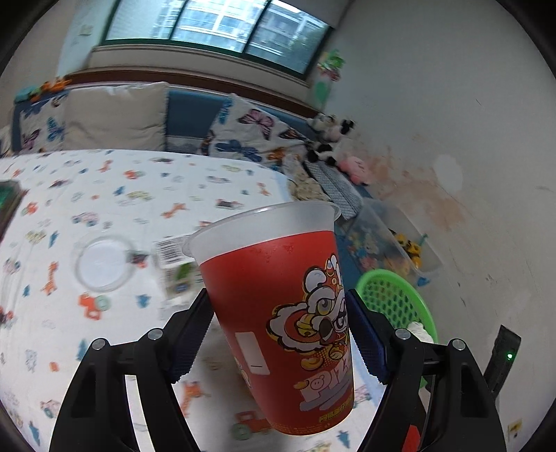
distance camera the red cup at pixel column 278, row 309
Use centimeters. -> 8.0 cm.
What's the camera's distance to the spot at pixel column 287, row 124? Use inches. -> The spot at pixel column 287, row 124 sits about 47.6 in away.
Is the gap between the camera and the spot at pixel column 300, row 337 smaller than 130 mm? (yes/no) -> Yes
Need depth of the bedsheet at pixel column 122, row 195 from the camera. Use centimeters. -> About 30.3 cm.
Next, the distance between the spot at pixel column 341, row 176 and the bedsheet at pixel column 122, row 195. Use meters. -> About 1.106 m.
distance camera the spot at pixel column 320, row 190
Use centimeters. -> It's 114.5 cm away.
